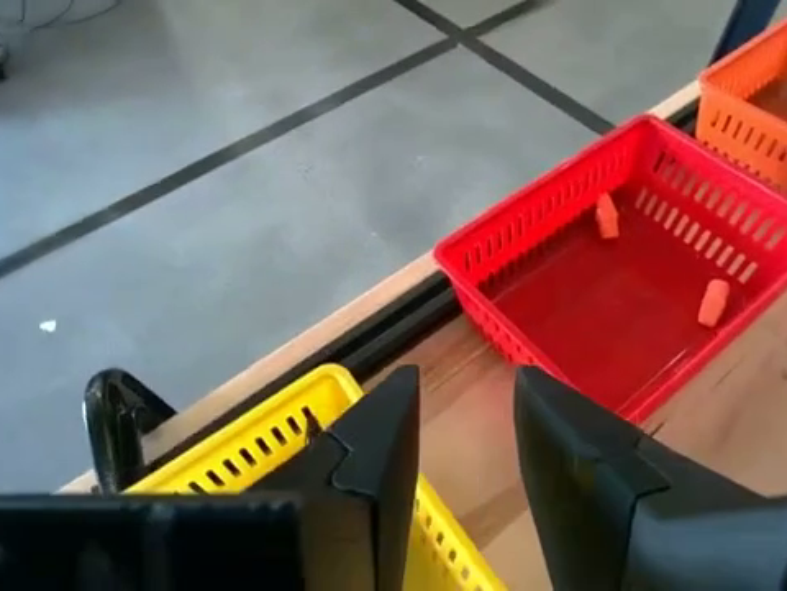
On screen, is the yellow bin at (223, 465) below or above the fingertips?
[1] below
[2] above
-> [1] below
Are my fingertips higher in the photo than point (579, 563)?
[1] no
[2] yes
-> [2] yes
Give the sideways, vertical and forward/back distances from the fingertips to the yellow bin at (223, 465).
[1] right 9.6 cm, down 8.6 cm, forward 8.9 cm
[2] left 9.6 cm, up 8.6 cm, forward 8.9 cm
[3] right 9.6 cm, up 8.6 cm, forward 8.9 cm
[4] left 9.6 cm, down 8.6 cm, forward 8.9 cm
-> [4] left 9.6 cm, down 8.6 cm, forward 8.9 cm
